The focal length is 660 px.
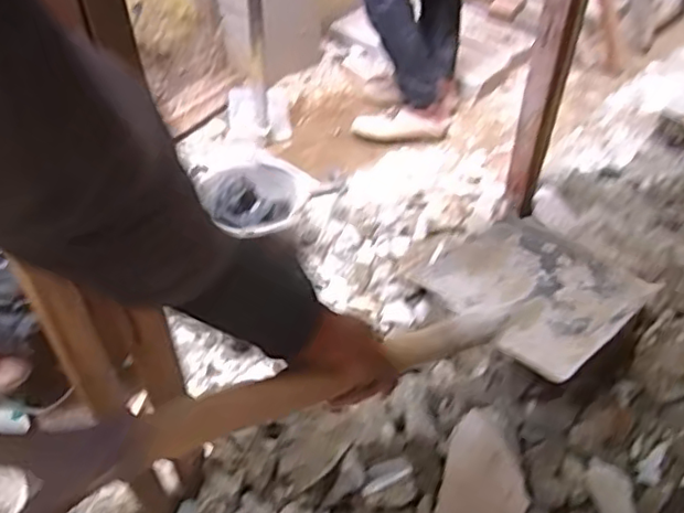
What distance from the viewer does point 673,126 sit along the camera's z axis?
176.5 cm

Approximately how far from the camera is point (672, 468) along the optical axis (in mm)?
980

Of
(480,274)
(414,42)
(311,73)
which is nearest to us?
(480,274)

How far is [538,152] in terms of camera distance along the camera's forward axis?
1489 mm

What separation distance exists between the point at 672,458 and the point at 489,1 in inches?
64.84

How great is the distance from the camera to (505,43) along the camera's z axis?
2.07 metres

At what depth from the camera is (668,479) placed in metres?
0.97

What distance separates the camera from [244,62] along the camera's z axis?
1.95 m

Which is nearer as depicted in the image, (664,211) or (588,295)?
(588,295)

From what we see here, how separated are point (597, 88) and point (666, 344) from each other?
3.871 feet

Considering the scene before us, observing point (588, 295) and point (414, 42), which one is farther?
point (414, 42)

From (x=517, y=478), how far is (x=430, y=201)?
0.76 metres

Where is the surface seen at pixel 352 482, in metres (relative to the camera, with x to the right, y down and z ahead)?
(0.016, 0.348, 1.021)

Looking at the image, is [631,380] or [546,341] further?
[631,380]

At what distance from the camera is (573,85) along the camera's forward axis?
1.97 m

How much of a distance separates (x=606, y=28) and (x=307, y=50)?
975 mm

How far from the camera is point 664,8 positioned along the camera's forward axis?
2258 millimetres

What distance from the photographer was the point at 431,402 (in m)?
1.06

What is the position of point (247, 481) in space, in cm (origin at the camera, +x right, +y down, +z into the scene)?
(-14.6, 34.9, 103.2)

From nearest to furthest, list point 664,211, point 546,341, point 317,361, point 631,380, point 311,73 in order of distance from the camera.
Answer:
1. point 317,361
2. point 546,341
3. point 631,380
4. point 664,211
5. point 311,73

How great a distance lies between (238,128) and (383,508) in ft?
3.63

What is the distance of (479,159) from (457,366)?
703mm

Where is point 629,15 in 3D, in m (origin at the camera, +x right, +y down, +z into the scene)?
(0.938, -0.785, 2.145)
